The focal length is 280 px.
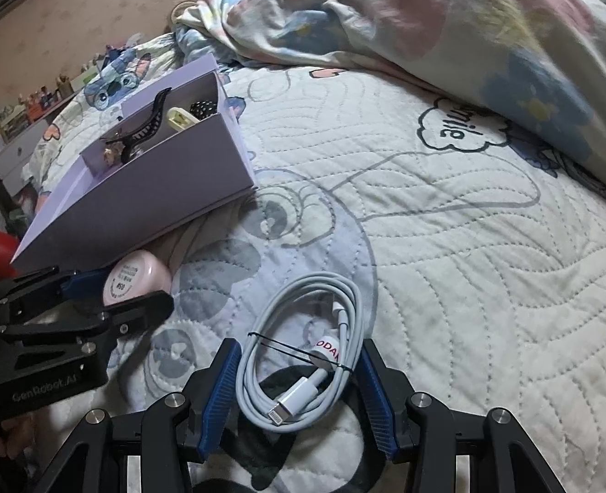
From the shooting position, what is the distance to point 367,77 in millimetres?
297

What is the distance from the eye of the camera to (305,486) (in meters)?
0.083

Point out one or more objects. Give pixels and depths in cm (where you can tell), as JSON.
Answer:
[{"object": "coiled white cable", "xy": [304, 356]}, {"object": "bed", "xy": [465, 242], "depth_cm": 14.0}]

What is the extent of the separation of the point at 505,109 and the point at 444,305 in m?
0.214

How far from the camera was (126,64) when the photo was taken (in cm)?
62.3

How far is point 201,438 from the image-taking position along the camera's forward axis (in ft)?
0.199

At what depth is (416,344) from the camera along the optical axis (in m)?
0.115

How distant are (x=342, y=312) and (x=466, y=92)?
25.9 centimetres

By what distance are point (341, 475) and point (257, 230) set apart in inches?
5.66

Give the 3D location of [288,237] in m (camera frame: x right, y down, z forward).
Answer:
(-0.009, -0.006, 0.170)

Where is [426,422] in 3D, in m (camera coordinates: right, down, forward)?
(0.035, 0.048, 0.062)

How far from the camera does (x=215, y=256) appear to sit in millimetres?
168

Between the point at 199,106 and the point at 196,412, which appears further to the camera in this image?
the point at 199,106

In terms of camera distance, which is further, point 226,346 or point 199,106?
point 199,106

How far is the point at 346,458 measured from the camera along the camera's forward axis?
8.9cm

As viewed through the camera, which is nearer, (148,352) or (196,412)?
(196,412)

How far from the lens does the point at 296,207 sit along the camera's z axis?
0.184 m

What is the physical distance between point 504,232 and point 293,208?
0.134 m
